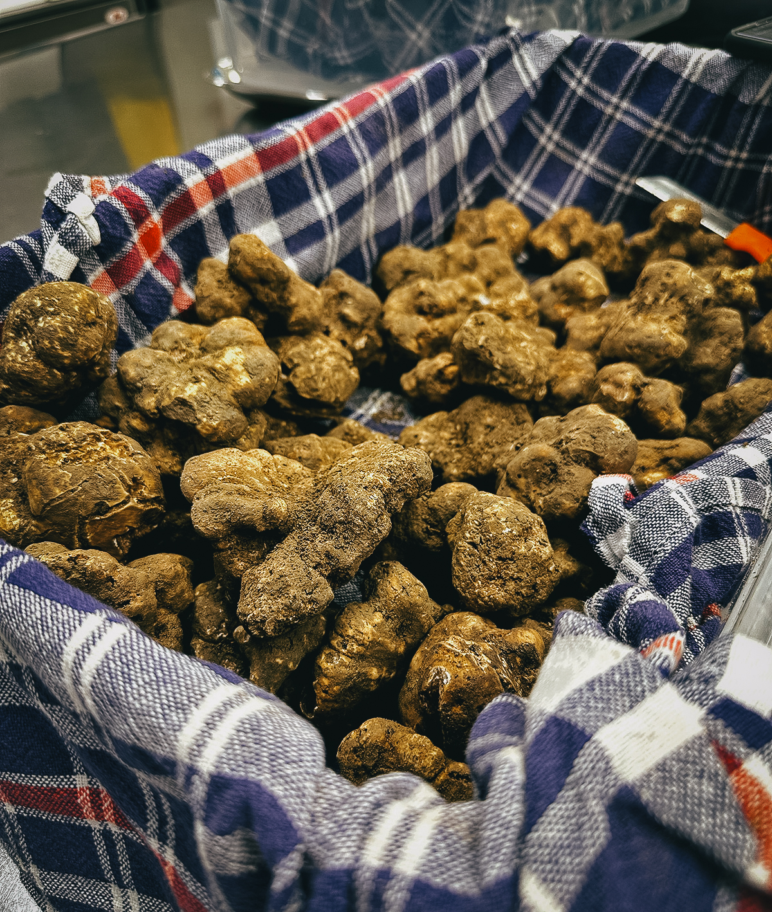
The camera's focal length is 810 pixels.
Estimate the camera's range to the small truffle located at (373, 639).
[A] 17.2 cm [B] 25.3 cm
B
